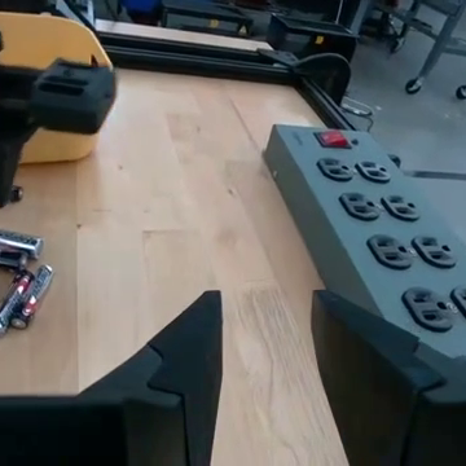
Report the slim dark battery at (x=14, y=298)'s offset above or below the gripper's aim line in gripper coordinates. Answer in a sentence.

In the gripper frame, the vertical correction needed to align with the slim dark battery at (x=14, y=298) is 6.3 centimeters down.

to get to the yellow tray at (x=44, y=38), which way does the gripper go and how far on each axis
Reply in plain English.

Estimate: 18.9 centimeters to the left, 9.4 centimeters up and 35.0 centimeters forward.

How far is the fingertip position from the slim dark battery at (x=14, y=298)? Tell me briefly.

Around 19.0 centimeters, I'd say.

